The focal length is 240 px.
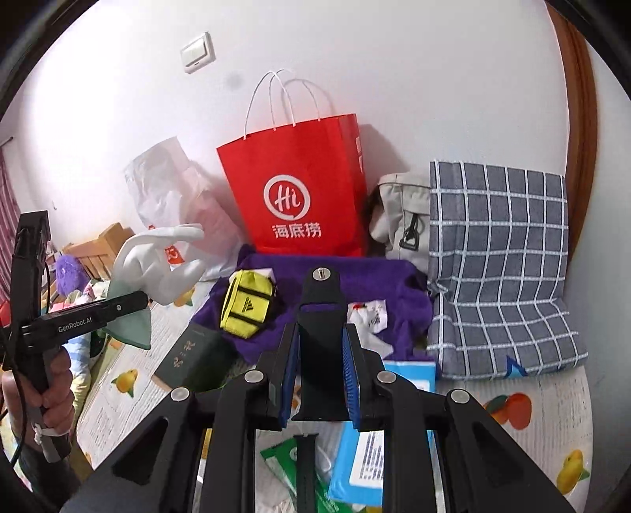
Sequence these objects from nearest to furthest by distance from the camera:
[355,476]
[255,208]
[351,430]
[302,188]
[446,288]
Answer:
[355,476] → [351,430] → [446,288] → [302,188] → [255,208]

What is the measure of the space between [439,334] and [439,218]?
153mm

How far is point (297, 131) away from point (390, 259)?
0.855 ft

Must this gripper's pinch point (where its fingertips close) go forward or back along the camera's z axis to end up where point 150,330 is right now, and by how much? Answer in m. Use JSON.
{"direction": "forward", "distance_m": 0.079}

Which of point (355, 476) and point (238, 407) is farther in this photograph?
point (355, 476)

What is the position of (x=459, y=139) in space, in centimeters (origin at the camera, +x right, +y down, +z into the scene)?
(26.2, -24.3, 35.8)

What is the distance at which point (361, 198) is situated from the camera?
1.366ft

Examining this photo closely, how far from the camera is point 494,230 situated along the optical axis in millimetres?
276

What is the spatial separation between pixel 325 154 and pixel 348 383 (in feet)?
1.08

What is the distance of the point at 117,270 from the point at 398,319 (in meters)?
0.35

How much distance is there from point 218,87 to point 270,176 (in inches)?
11.16

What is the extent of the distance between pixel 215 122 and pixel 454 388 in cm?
66.7

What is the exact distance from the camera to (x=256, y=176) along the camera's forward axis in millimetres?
387

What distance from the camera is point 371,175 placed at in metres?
0.46

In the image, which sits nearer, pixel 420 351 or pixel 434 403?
pixel 434 403

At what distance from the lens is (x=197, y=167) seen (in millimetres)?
535

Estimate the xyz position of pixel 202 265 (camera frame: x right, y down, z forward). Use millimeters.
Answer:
(-120, -4, 228)

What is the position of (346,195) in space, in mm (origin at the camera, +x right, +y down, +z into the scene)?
(42, -116, 371)

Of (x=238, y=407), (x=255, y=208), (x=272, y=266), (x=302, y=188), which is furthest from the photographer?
(x=272, y=266)

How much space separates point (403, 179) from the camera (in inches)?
13.38

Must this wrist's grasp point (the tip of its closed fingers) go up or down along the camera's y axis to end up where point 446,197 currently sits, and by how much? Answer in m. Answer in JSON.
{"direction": "up", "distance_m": 0.130}

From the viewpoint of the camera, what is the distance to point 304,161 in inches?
13.79

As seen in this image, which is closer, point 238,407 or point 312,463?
point 238,407

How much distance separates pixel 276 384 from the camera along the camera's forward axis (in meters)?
0.07

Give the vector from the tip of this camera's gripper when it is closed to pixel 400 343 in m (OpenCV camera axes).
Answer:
(0.101, 0.059, 0.158)

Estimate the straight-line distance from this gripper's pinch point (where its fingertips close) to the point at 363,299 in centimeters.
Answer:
26.9

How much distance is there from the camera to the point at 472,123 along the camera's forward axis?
0.33 m
